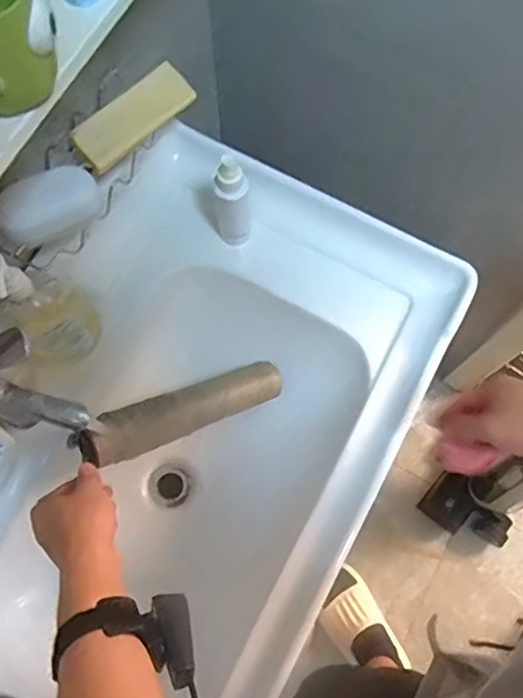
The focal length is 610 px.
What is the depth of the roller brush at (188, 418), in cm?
71.7
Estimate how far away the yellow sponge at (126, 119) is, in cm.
64.9
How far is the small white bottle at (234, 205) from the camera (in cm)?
72.1
